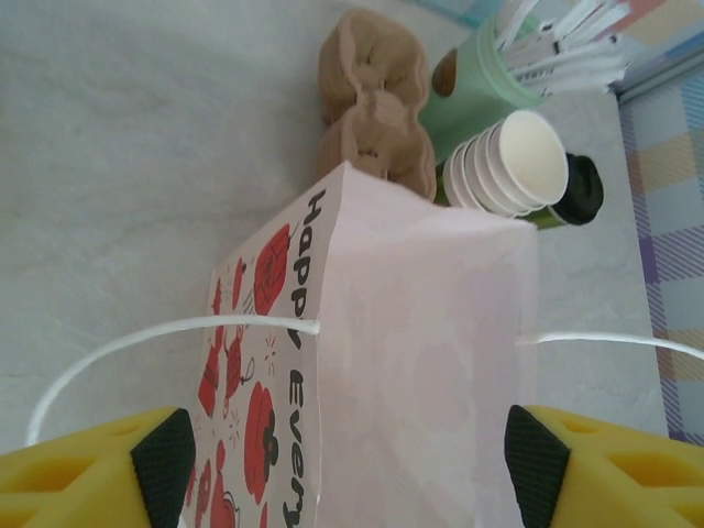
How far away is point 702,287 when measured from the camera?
736mm

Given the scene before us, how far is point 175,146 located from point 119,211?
0.082 metres

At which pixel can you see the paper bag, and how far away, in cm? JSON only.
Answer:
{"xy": [424, 364], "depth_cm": 28.8}

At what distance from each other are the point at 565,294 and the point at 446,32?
42.2cm

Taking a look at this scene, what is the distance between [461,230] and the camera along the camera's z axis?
229 millimetres

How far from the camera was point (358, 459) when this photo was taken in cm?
34.1

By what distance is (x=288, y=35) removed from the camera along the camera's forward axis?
492 mm

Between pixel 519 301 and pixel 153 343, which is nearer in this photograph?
pixel 519 301

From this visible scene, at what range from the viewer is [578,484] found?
6.6 centimetres

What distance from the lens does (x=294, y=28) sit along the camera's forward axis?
0.498 meters

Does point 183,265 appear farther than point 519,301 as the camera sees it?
Yes

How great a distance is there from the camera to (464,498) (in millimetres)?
244

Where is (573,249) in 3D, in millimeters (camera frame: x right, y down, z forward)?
(353, -25, 666)

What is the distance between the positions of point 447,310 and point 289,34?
390 millimetres

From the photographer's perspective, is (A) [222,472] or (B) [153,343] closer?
(A) [222,472]

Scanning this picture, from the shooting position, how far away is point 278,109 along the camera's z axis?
46.8 centimetres

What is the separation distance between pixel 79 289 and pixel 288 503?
27.7cm

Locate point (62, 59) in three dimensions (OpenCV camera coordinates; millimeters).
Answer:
(-249, -181, 376)
